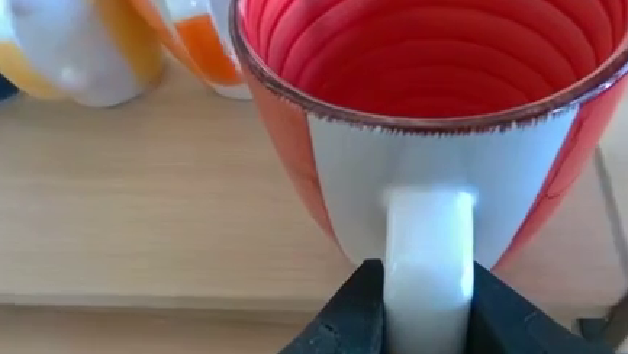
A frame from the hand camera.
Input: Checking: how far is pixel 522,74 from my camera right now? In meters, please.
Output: 0.138 meters
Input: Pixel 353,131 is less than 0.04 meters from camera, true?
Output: nope
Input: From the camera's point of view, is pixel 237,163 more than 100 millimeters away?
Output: yep
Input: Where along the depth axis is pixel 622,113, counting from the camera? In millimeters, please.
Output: 248 millimeters
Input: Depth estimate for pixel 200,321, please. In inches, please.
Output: 9.2 inches
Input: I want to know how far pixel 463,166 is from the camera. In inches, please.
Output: 3.4 inches
